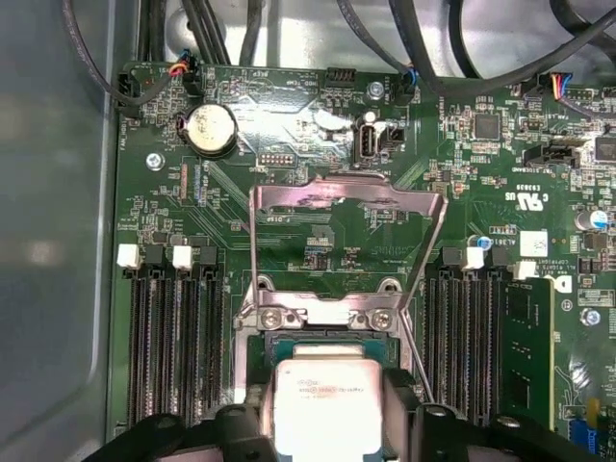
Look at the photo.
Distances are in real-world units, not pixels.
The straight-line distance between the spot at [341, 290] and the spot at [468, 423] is 76 millimetres.
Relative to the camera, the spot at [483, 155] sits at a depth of 173 millimetres.
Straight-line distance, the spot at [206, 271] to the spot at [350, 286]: 61 millimetres.
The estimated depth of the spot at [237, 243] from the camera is 164 millimetres.
